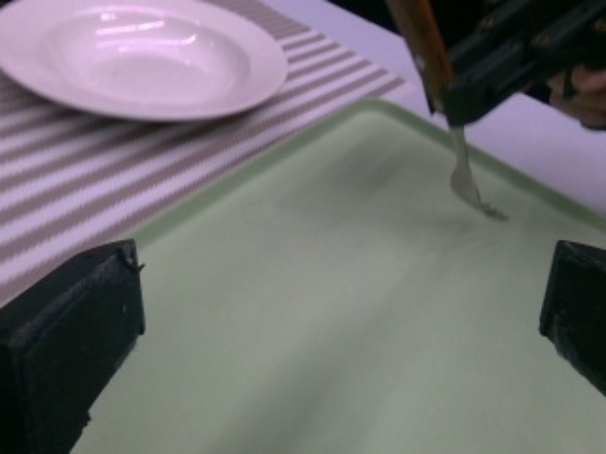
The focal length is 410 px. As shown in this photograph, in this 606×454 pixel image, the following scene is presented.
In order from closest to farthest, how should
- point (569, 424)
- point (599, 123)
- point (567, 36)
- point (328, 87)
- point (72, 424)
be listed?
point (72, 424)
point (567, 36)
point (569, 424)
point (599, 123)
point (328, 87)

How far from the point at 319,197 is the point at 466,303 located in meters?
0.12

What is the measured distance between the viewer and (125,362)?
17.9 centimetres

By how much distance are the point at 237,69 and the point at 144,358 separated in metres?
0.26

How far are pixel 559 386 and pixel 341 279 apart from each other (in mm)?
130

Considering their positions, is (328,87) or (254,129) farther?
(328,87)

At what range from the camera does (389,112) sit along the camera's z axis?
37.9 cm

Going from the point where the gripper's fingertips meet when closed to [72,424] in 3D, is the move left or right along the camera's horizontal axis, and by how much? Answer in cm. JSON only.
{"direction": "left", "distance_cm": 4.6}

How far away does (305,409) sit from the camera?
0.18 metres

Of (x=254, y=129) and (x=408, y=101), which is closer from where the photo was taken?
(x=254, y=129)

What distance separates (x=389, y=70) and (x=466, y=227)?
242mm

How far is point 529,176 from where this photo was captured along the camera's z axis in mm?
341

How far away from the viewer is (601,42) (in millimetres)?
175

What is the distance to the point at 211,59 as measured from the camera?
0.37 m

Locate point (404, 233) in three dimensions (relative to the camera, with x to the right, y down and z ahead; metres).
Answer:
(0.068, 0.004, 0.275)

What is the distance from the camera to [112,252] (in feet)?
0.26

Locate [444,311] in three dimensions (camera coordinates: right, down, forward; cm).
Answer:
(8.2, 4.9, 23.7)

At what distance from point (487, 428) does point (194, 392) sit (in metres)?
0.14

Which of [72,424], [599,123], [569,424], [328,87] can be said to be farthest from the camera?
[328,87]

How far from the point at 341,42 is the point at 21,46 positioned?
13.03 inches

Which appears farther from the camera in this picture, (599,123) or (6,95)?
(6,95)

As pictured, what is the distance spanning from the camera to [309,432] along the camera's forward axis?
0.18 meters

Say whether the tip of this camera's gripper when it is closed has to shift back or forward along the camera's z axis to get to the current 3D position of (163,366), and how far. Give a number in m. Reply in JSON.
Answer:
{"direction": "forward", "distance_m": 0.069}

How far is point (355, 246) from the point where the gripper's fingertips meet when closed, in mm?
146

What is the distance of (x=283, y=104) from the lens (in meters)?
0.36

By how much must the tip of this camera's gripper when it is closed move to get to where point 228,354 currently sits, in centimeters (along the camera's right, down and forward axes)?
(-4.5, 5.2, 7.8)

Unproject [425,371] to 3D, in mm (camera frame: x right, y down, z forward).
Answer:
(62, 74, 208)
